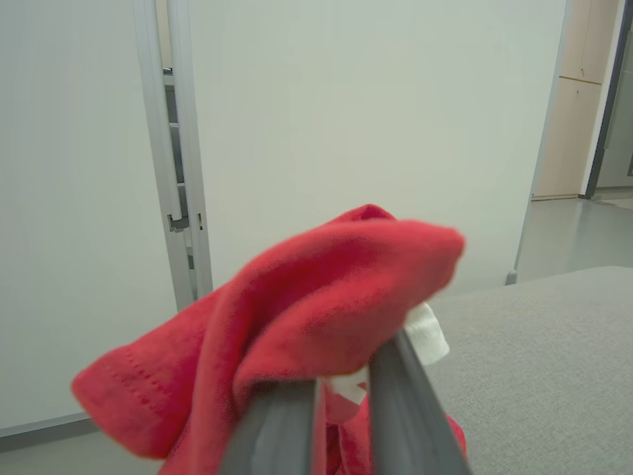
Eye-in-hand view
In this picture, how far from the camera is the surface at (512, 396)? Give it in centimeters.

Roughly 35.9 cm from the viewpoint.

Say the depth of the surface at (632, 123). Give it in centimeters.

Close to 329.8 cm.

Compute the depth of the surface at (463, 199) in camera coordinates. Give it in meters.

It's roughly 0.914 m from the lens.

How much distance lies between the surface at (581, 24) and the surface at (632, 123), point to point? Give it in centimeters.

Roughly 141.0 cm.

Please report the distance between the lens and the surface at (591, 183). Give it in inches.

It's 132.7 in away.

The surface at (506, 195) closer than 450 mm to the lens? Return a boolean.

False

